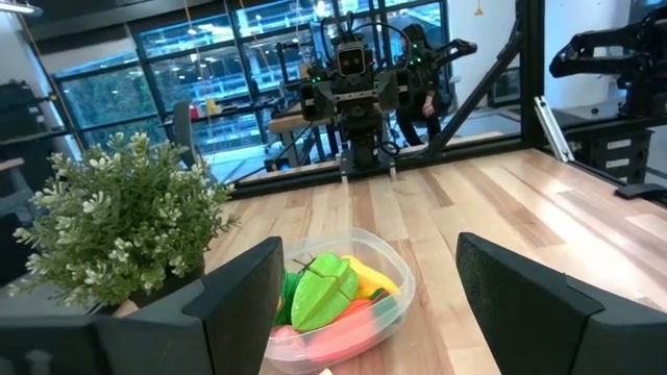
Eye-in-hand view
Input: Which one is deeper in the image, the spot at x=76, y=179 or the spot at x=644, y=73? Tell me briefly.
Output: The spot at x=644, y=73 sits farther back.
Input: distance from camera to the spot at x=287, y=28? Tell me briefly.
Output: It's about 3858 mm away.
Input: Guess how far the spot at x=583, y=265 is from the lens. Tell me briefly.
Output: Around 365 mm.
Input: Tell me the depth offset from the spot at x=522, y=261 to the spot at x=2, y=223. Tell me briefly.
Output: That's about 2555 mm.
Input: What is the depth value of the spot at x=377, y=229? Tell me briefly.
Output: Looks like 527 mm.
Input: How far would I have to move to get from the spot at x=583, y=265 to the spot at x=76, y=179 in a straight line? Tell me briefly.
Output: It's about 511 mm.
Input: How long would a straight line from the spot at x=2, y=223 to the spot at x=287, y=28 be? Tell me briefly.
Output: It's about 3201 mm.
